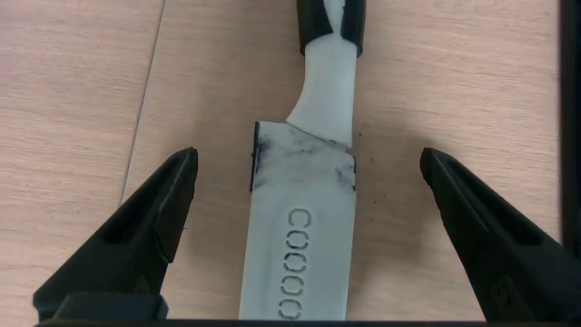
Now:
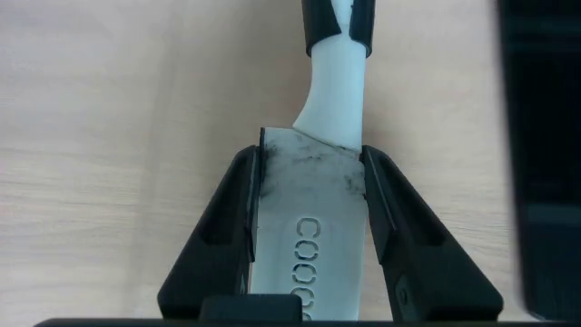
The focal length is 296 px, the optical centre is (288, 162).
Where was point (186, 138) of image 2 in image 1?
[173, 98]
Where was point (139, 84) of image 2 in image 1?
[117, 27]
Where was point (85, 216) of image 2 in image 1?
[43, 186]
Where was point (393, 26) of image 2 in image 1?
out of view
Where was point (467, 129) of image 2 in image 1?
[519, 111]
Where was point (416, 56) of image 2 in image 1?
[463, 16]
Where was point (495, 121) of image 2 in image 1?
[554, 103]
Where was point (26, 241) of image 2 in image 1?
out of view
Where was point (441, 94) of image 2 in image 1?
[491, 66]
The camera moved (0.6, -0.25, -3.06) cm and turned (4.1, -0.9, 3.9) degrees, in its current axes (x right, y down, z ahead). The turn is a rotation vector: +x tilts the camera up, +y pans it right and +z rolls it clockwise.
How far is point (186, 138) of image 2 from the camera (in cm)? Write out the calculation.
In image 1: (173, 98)
Lens distortion: small
Without the rotation = (173, 98) rotated by (-4.1, 0.9, -3.9) degrees = (176, 128)
Shift in x = 176 − 186 = -10 px
Pixels from centre = 176 − 288 = -112 px
Depth = (focal length × move right − pixels from centre × move ahead) ÷ shift = (296 × 0.6 − (-112) × (-3.06)) ÷ (-10) = (177.6 − 342.72) ÷ (-10) = -165.12 ÷ (-10) = 16.5 cm
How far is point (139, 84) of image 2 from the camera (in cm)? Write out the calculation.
In image 1: (117, 27)
Lens distortion: small
Without the rotation = (117, 27) rotated by (-4.1, 0.9, -3.9) degrees = (120, 64)
Shift in y = 64 − 84 = -20 px
Pixels from centre = 64 − 162 = -98 px
Depth = (focal length × move down − pixels from centre × move ahead) ÷ shift = (296 × (-0.25) − (-98) × (-3.06)) ÷ (-20) = (-74 − 299.88) ÷ (-20) = -373.88 ÷ (-20) = 18.7 cm
